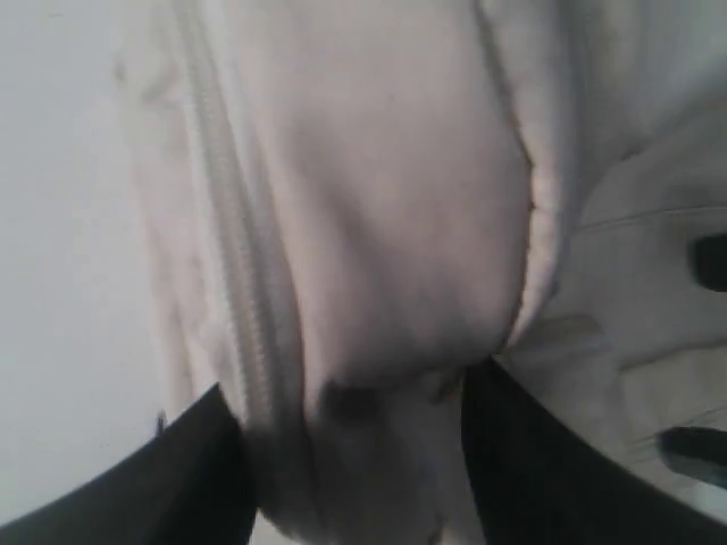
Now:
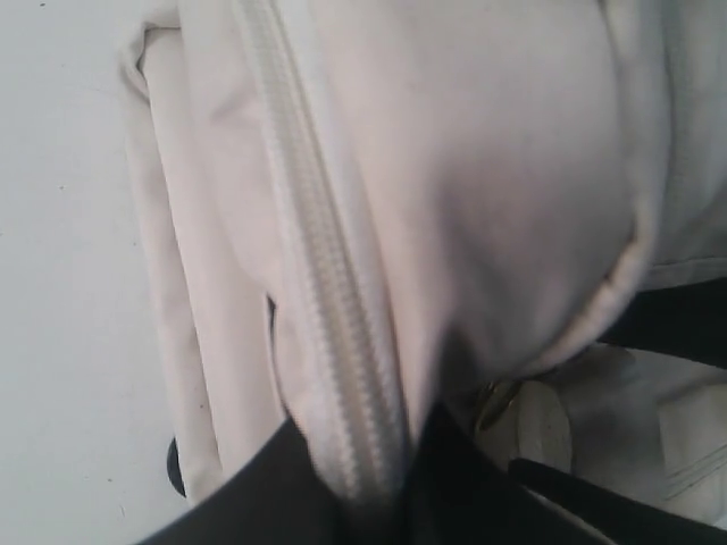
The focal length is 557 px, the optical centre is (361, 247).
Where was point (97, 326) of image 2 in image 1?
[106, 298]
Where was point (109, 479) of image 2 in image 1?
[120, 435]
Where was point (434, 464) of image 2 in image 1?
on the gripper
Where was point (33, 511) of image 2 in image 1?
[52, 462]
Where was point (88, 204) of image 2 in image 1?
[95, 189]
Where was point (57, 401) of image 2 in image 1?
[72, 364]
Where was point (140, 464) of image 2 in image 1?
[148, 422]
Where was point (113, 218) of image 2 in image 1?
[118, 201]
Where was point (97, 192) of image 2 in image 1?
[103, 178]
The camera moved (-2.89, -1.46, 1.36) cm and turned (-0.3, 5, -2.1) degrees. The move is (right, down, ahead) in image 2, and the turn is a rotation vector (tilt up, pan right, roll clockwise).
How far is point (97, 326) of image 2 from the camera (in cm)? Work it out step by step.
Match in image 1: (106, 298)
Lens distortion: small
Without the rotation = (106, 298) rotated by (0.3, -5, 2.1) degrees = (43, 287)
Disparity in x = 43 - 97 = -54 px
Pixels from centre = 43 - 361 = -318 px
Depth = (focal length · move right - pixels from centre · move ahead) / disparity = (557 · (-2.89) - (-318) · 1.36) / (-54) = (-1609.73 - (-432.48)) / (-54) = -1177.25 / (-54) = 21.8 cm
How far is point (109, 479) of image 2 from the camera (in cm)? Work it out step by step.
Match in image 1: (120, 435)
Lens distortion: small
Without the rotation = (120, 435) rotated by (0.3, -5, 2.1) degrees = (53, 430)
Disparity in x = 53 - 109 = -56 px
Pixels from centre = 53 - 361 = -308 px
Depth = (focal length · move right - pixels from centre · move ahead) / disparity = (557 · (-2.89) - (-308) · 1.36) / (-56) = (-1609.73 - (-418.88)) / (-56) = -1190.85 / (-56) = 21.3 cm
